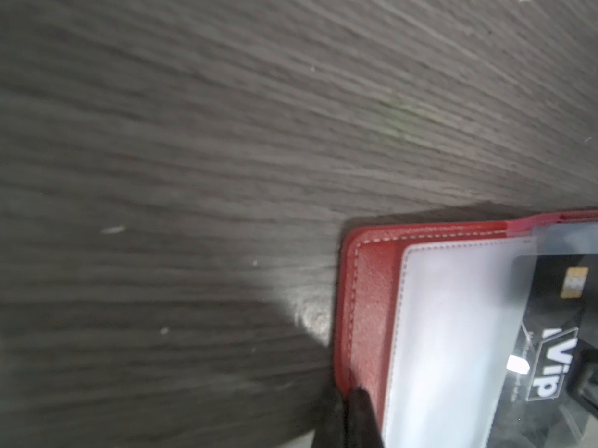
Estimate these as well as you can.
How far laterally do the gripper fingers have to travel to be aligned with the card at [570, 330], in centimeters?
Right 8.9 cm.
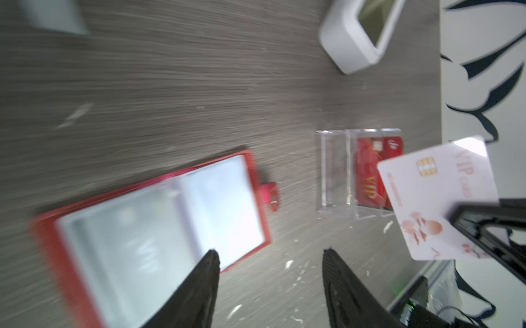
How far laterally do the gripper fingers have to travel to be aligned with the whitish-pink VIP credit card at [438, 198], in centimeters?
Right 11.5 cm.
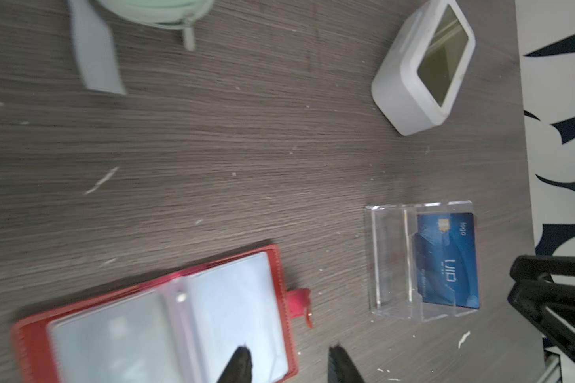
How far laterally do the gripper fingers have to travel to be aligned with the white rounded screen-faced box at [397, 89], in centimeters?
Right 11.2 cm.
